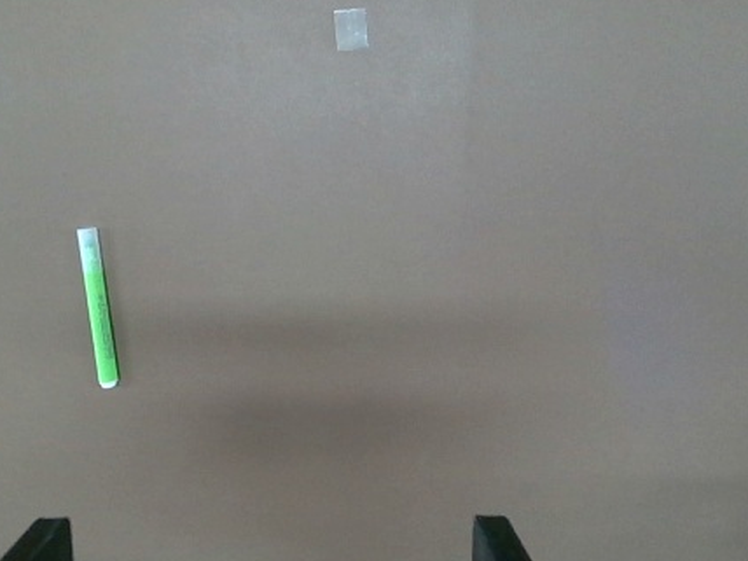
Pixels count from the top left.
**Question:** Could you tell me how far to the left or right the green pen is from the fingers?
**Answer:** 16.6 cm to the left

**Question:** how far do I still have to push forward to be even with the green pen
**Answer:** 38.1 cm

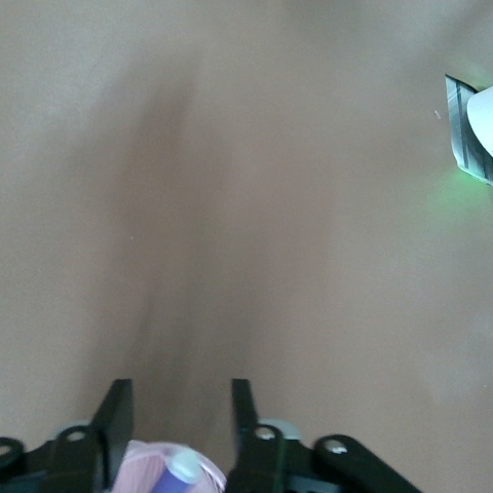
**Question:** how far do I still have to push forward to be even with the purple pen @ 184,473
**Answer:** 3.3 cm

